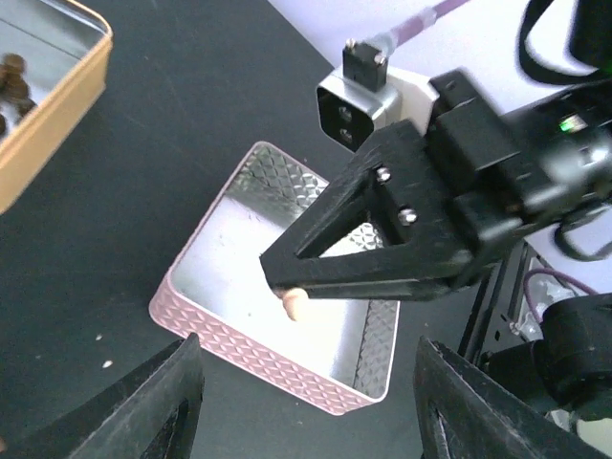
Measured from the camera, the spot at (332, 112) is 8.0 inches away.
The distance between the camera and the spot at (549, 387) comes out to 12.4 inches.
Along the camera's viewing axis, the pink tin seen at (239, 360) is 10.2 inches out.
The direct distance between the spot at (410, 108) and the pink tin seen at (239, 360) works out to 7.6 inches.
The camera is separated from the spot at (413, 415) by 12.7 inches.
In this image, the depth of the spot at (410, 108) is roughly 7.4 inches.
